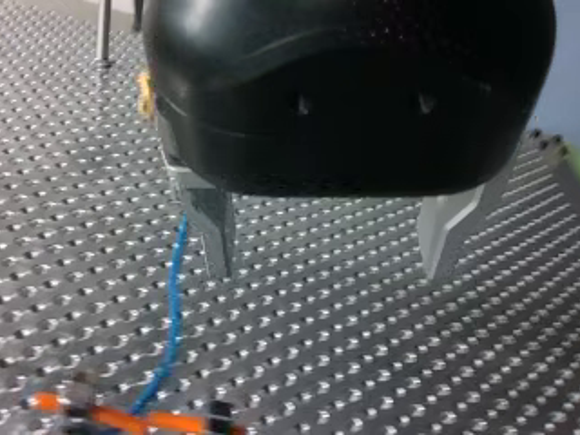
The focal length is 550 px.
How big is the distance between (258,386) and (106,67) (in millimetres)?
394

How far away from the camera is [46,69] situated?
534mm

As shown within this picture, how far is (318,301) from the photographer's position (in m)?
0.380

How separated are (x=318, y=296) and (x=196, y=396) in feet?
0.390

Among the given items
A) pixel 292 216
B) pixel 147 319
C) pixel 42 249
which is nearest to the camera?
pixel 147 319

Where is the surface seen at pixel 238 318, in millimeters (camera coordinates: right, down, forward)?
(-33, 64, 349)

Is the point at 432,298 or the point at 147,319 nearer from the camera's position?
the point at 147,319

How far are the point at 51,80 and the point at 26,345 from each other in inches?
12.12

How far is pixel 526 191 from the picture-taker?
59.5cm

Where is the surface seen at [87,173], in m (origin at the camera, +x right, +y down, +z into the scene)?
(-0.157, -0.034, 0.429)

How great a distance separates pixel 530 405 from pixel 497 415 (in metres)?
0.030

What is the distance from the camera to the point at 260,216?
0.439 m

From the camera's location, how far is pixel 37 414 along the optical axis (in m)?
0.270

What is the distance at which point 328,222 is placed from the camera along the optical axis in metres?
0.458

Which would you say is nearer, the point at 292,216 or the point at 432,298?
the point at 432,298

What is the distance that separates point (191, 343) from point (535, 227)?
14.67 inches

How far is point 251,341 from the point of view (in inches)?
13.29

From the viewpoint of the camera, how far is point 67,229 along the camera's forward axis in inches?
14.75

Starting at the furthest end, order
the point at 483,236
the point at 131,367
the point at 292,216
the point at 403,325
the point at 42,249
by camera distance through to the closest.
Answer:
the point at 483,236
the point at 292,216
the point at 403,325
the point at 42,249
the point at 131,367

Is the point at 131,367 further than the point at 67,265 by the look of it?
No

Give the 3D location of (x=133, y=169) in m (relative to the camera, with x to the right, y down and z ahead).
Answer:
(-0.126, -0.039, 0.445)

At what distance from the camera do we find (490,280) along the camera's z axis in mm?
453

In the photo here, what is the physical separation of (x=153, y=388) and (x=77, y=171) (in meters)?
0.203
